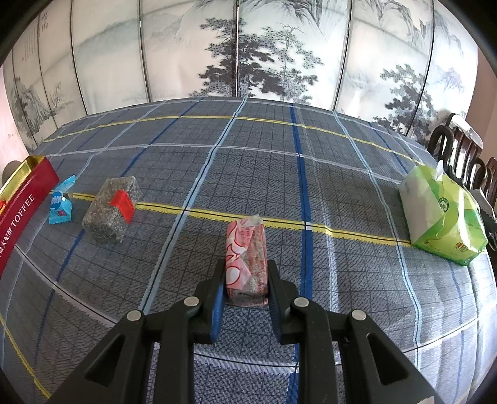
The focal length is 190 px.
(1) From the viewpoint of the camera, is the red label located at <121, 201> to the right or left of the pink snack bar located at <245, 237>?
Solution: left
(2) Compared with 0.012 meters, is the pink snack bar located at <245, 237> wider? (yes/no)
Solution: yes
